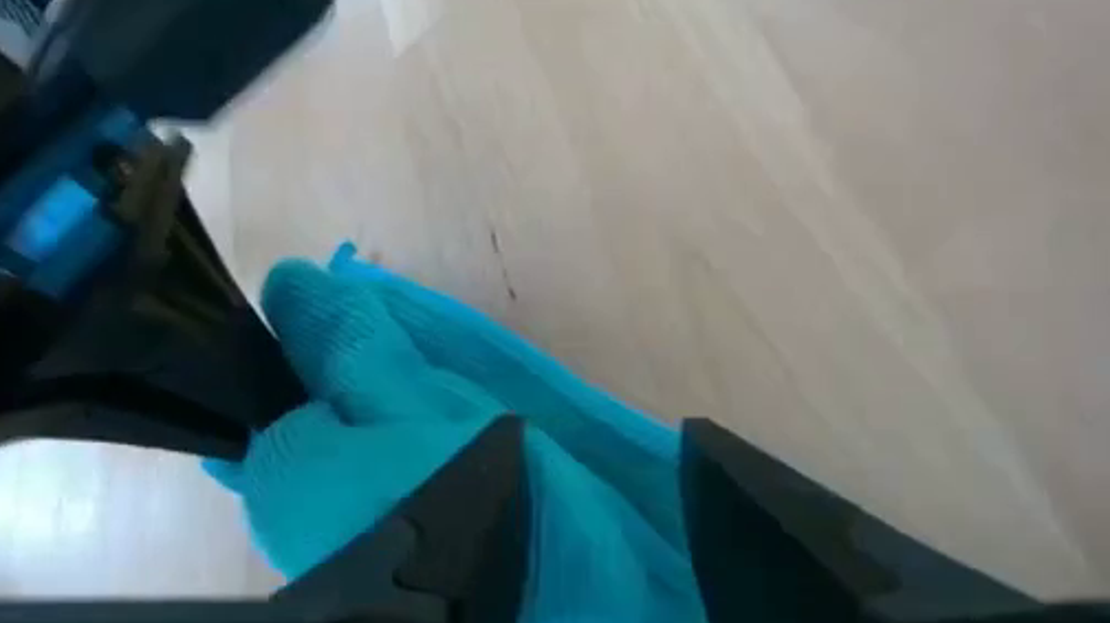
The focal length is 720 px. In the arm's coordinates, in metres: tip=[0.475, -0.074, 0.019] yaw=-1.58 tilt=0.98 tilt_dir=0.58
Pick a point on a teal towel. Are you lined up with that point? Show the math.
Teal towel: at (415, 370)
Where the gripper would land if it went straight down: (682, 473)
Offset right in the picture ≈ -0.063 m
Offset up in the picture ≈ 0.030 m
Picture right, in the arm's axes = (cos(yaw), sin(yaw)) = (cos(-1.58), sin(-1.58)) = (-0.009, -1.000)
Picture up, in the arm's axes = (-sin(yaw), cos(yaw)) = (1.000, -0.009)
Move = offset right × picture right + offset up × picture up = -0.063 × (-0.009, -1.000) + 0.030 × (1.000, -0.009) = (0.031, 0.063) m
Goal = tip + move = (0.475, -0.074) + (0.031, 0.063) = (0.506, -0.011) m
Distance to move = √(0.031² + 0.063²) = 0.070 m
Lined up (within 0.02 m)? 0.070 ≥ 0.02, so no
